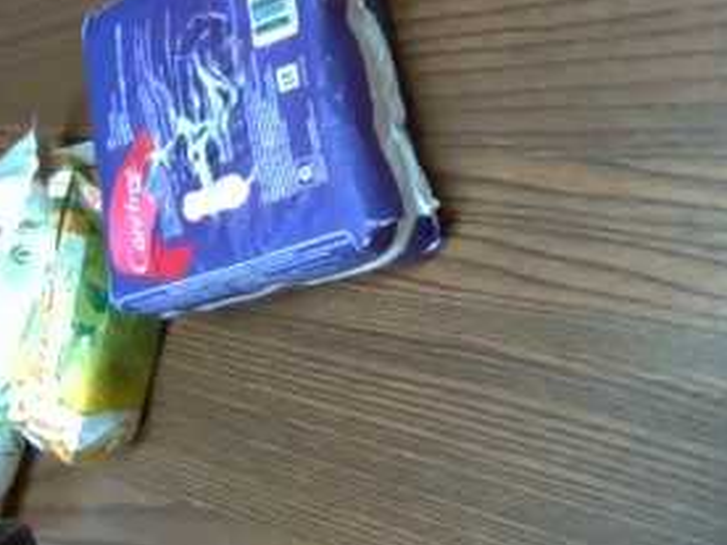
Operator: i need the depth for the spot at [325, 38]
(in cm) No need to be exact.
Robot: approx. 29 centimetres
Operator: The spot at [1, 493] or the spot at [272, 148]: which one is nearer the camera?
Robot: the spot at [272, 148]
Operator: Is the spot at [309, 9] at less than 37 centimetres from the camera? Reply YES or NO.
Robot: YES
Operator: I want to know how far the spot at [248, 251] is from the camera. (in cm) No need to be exact.
Robot: approx. 30 centimetres
Operator: Looking at this photo, is the spot at [154, 109] farther from the camera than the spot at [680, 98]? Reply YES or NO.
Robot: YES
